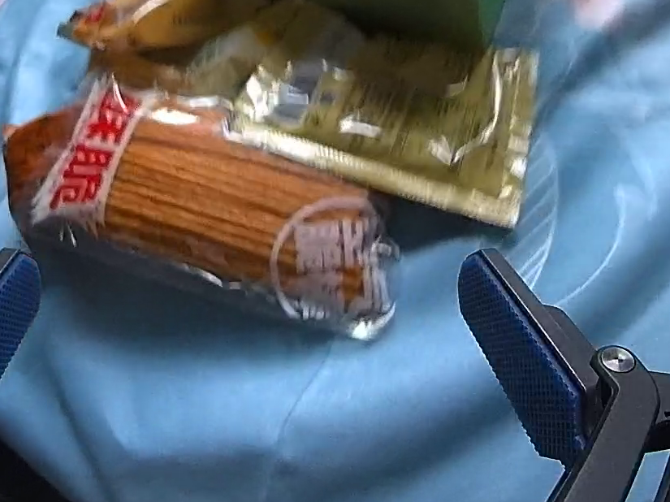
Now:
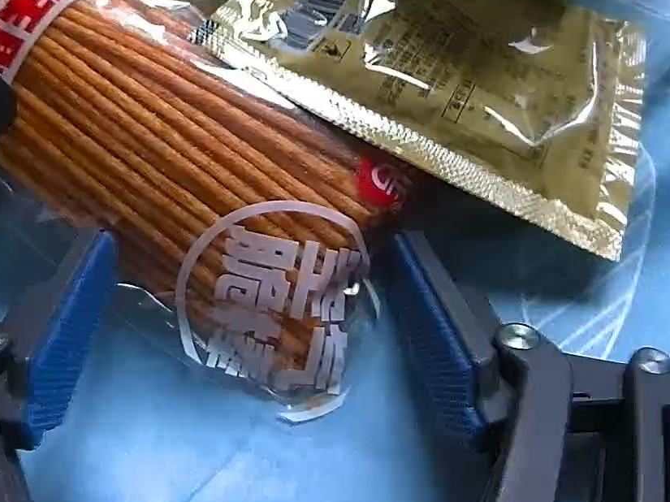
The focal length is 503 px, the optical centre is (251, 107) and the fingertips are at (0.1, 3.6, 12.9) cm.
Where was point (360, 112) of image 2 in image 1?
[341, 158]
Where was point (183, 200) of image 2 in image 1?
[258, 217]
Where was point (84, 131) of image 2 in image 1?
[176, 197]
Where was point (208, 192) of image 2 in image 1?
[272, 209]
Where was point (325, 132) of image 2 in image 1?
[323, 174]
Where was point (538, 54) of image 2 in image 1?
[457, 94]
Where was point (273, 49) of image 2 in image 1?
[277, 126]
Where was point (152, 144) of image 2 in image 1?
[224, 191]
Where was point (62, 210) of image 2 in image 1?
[170, 252]
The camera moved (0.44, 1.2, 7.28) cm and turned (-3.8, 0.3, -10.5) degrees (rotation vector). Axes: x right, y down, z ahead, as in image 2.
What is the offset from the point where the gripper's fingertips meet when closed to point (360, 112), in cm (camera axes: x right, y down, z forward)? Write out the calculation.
Same point in image 1: (341, 158)
Lens distortion: small
Without the rotation = (341, 158) rotated by (3.8, -0.3, 10.5) degrees = (330, 140)
Shift in x = 330 − 360 = -30 px
Pixels from centre = 330 − 251 = 79 px
Depth = (focal length × move right − pixels from centre × move ahead) ÷ shift = (503 × 0.44 − 79 × 7.28) ÷ (-30) = (221.32 − 575.12) ÷ (-30) = -353.8 ÷ (-30) = 11.8 cm
Right of the camera = (x − centre x) × depth ÷ focal length = (360 − 251) × 11.8 ÷ 503 = 2.6 cm
Down from the camera = (y − centre y) × depth ÷ focal length = (112 − 107) × 11.8 ÷ 503 = 0.1 cm
Offset = (right, down, depth) − fingertips = (2.6, 0.1, 11.8) − (0.1, 3.6, 12.9) = (2.5, -3.5, -1.1) cm
If I closed now, would that point be between the fingertips? no
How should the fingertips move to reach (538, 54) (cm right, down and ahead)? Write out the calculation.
Same point in image 1: (457, 94)
Lens distortion: too large to triangulate
Estimated depth ≈ 12.5 cm
Right of the camera ≈ 8.2 cm
Down from the camera ≈ -1.5 cm
Offset = (right, down, depth) − fingertips = (8.2, -1.5, 12.5) − (0.1, 3.6, 12.9) = (8.1, -5.1, -0.4) cm
If I closed now, would that point be between the fingertips? no
